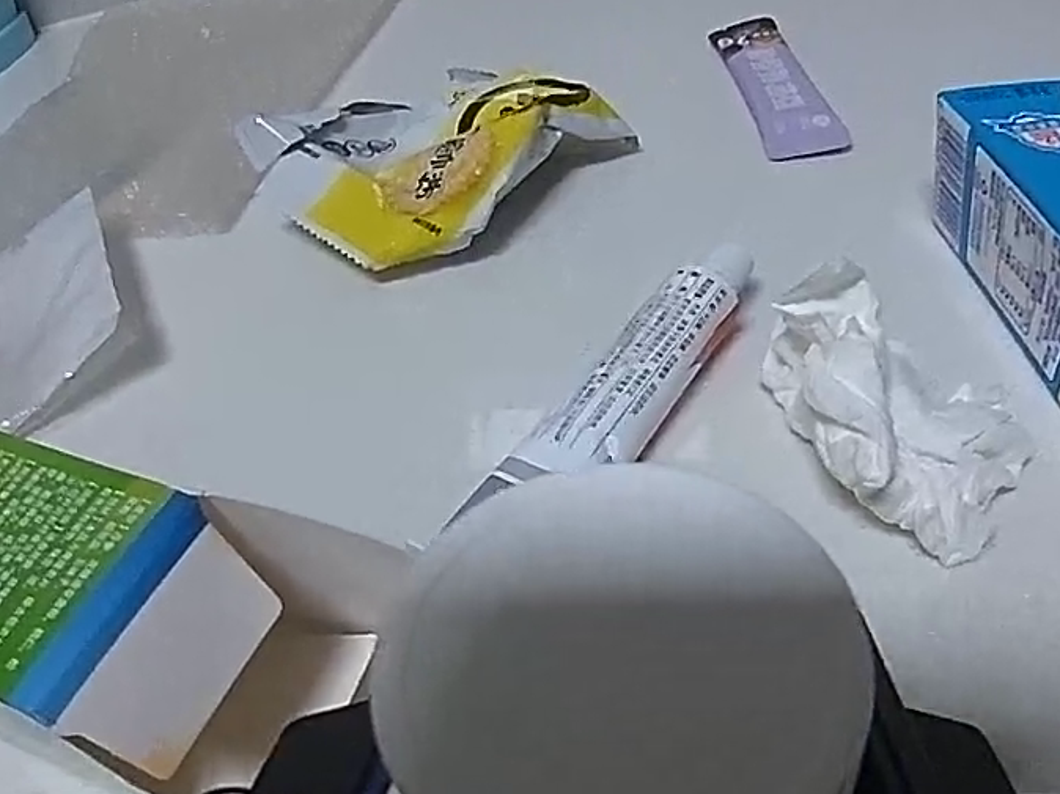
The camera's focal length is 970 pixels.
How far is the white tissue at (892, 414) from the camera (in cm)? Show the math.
Real size ≈ 5.8 cm
Edges: (777, 312), (991, 502)
Apparent size = √((991 − 777)² + (502 − 312)²) = 286 px
Depth = focal length × real size ÷ apparent size = 970 × 5.8 ÷ 286 = 19.7 cm
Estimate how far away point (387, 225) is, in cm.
25.4
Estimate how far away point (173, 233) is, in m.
0.290
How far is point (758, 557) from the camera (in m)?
0.075
